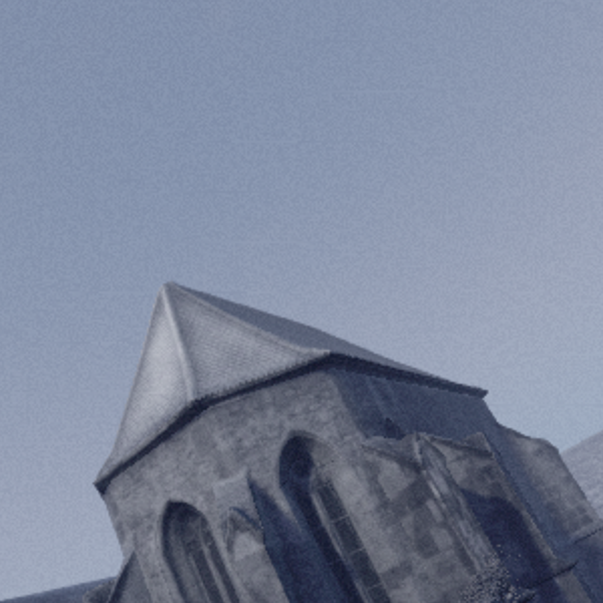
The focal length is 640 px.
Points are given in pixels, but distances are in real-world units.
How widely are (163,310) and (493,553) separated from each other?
909cm

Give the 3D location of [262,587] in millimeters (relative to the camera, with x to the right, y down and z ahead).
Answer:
(-581, 4240, 8984)

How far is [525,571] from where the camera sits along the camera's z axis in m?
12.2

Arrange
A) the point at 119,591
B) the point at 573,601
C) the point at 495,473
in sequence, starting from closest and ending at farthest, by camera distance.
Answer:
1. the point at 119,591
2. the point at 573,601
3. the point at 495,473

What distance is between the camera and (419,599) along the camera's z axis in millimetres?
10185

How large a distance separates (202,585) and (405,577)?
367 centimetres

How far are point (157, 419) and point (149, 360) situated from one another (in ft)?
7.77

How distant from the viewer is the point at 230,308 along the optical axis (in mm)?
16221

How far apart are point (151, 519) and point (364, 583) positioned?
4.05 m

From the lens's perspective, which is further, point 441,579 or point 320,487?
point 320,487

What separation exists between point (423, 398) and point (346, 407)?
4.35 meters

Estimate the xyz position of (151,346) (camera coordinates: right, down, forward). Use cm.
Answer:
(-341, 110, 1455)

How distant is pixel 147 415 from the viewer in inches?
497

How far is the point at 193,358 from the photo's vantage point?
13027 millimetres

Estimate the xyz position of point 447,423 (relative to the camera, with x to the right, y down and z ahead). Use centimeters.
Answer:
(371, 318, 1621)

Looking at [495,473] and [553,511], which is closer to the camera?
[495,473]

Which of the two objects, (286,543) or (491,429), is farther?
(491,429)

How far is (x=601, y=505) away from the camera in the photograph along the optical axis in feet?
188

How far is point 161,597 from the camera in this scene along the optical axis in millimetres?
10908

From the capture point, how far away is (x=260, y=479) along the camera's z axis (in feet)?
35.5

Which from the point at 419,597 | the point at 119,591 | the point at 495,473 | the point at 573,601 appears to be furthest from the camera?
the point at 495,473

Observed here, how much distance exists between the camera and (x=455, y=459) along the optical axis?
1344 centimetres

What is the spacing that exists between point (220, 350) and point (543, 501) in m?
11.6
